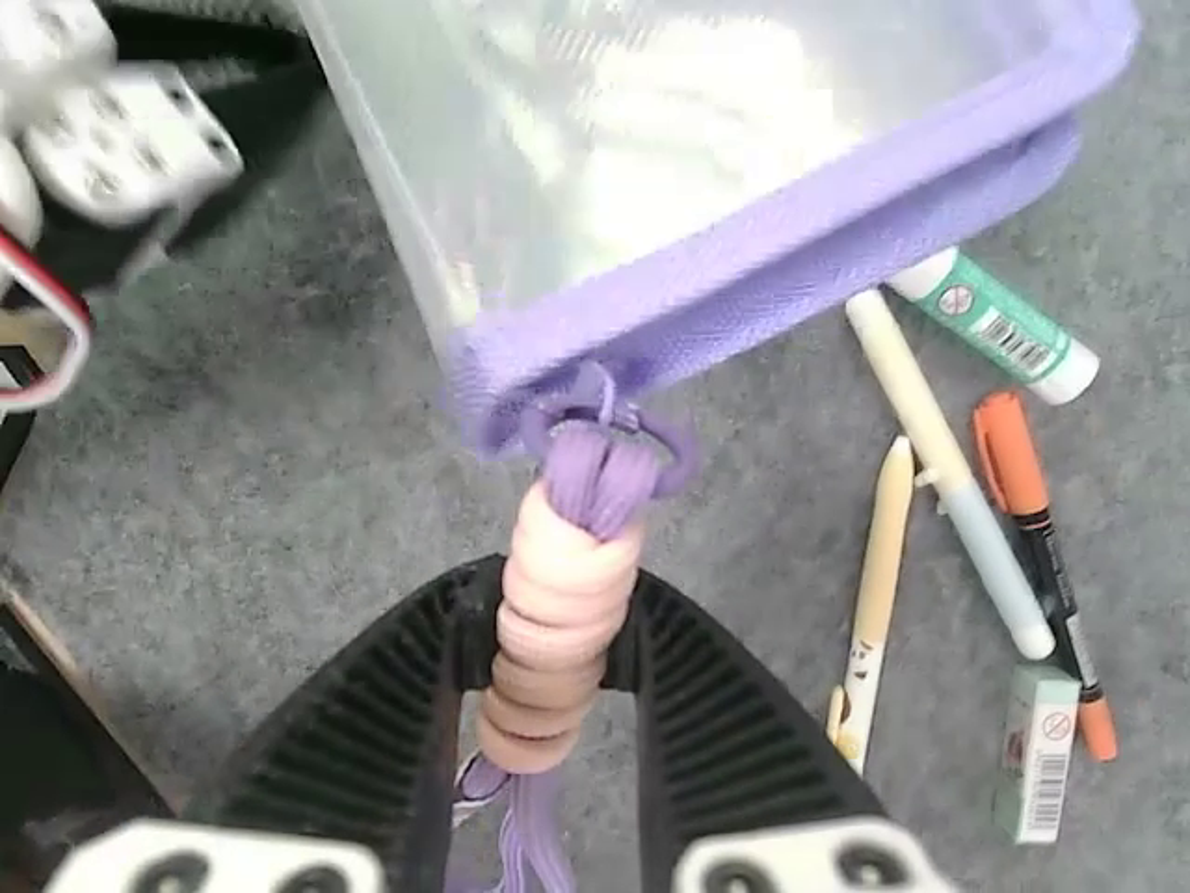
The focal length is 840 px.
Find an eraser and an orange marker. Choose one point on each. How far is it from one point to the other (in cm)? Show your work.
Eraser: at (1044, 707), depth ≈ 28.8 cm
Orange marker: at (1001, 428), depth ≈ 27.7 cm
Offset in the image plane ≈ 9.7 cm
Depth offset = 28.8 - 27.7 = 1.1 cm
Distance = √(offset in the image plane² + depth offset²) = √(9.7² + 1.1²) = 9.8 cm
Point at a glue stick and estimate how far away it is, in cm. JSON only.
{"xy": [949, 287], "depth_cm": 25.8}
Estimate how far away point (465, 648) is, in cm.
11.7
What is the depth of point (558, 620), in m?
0.11
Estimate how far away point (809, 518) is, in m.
0.29
